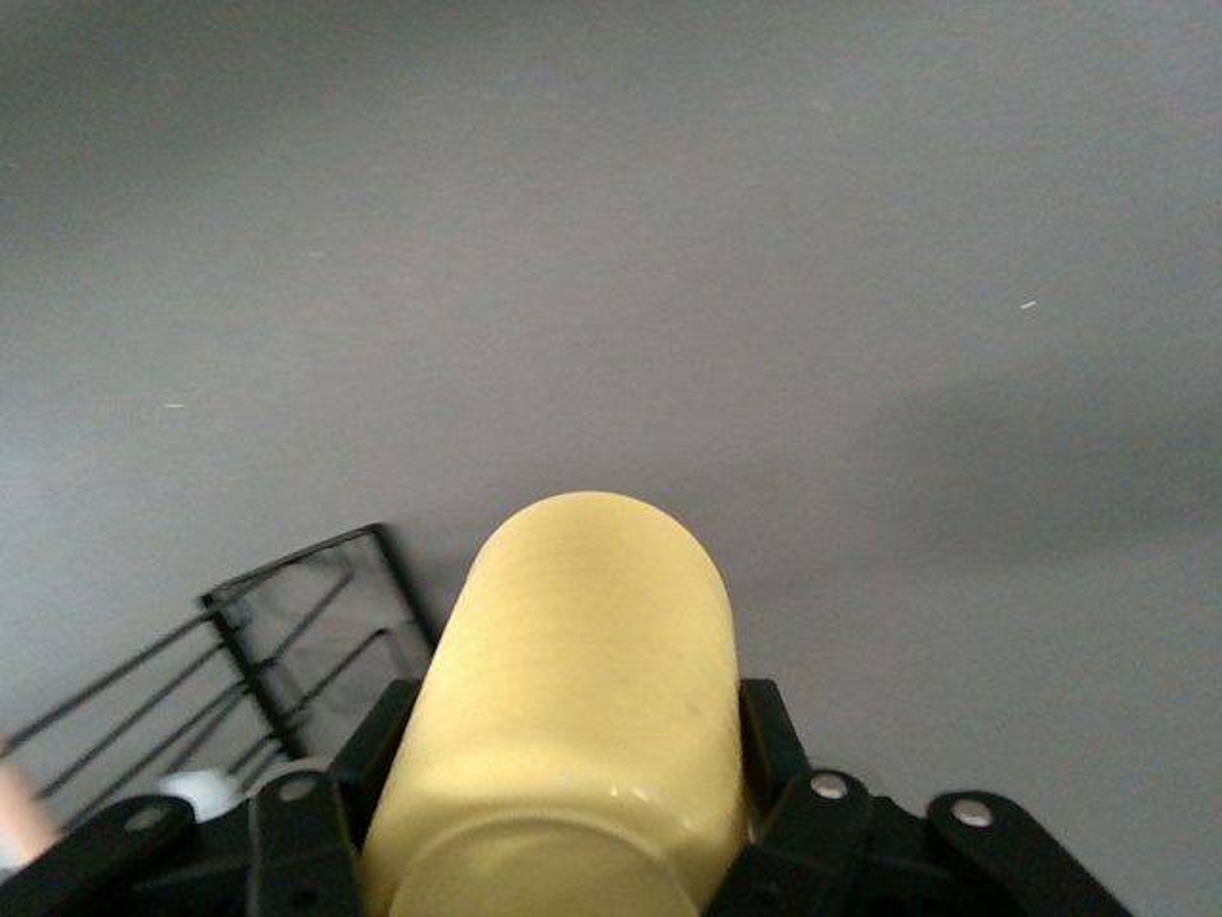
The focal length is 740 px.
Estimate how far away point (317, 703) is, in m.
0.449
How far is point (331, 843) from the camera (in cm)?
9.4
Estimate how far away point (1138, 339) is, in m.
0.296
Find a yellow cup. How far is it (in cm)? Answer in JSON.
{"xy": [566, 782], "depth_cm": 9.7}
